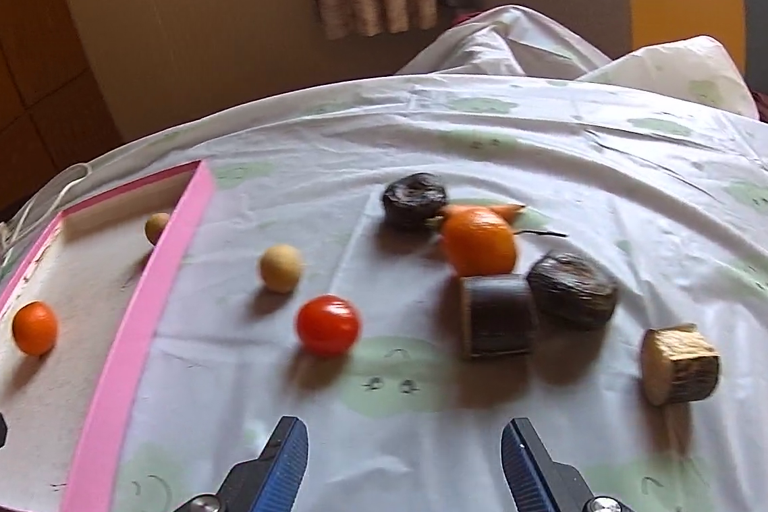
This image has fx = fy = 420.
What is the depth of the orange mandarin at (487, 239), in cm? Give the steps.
Physical span ≈ 3.7 cm
Opposite edges: (440, 242), (514, 238)
Span in pixels = √((514 − 440)² + (242 − 238)²) = 74 px
Depth = focal length × physical span ÷ span in pixels = 420 × 3.7 ÷ 74 = 21.0 cm
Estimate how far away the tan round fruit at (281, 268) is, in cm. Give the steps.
Physical span ≈ 2.8 cm
Opposite edges: (281, 244), (281, 294)
Span in pixels = 294 − 244 = 50 px
Depth = focal length × physical span ÷ span in pixels = 420 × 2.8 ÷ 50 = 23.5 cm
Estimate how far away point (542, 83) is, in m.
0.41
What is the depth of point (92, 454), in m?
0.14
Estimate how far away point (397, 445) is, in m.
0.16
